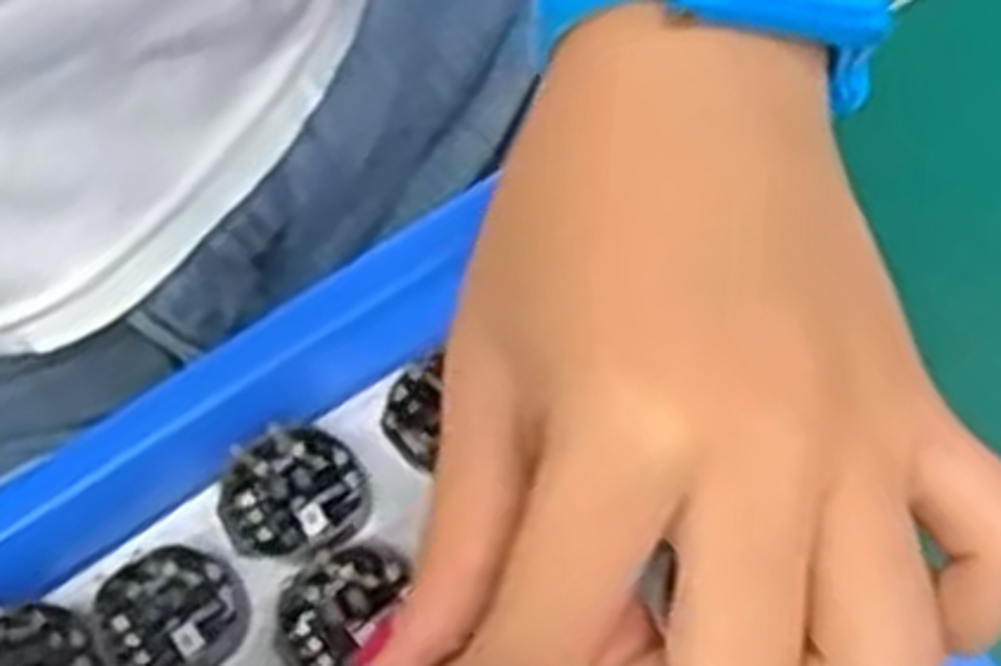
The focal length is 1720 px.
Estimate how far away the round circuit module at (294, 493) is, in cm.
34.8
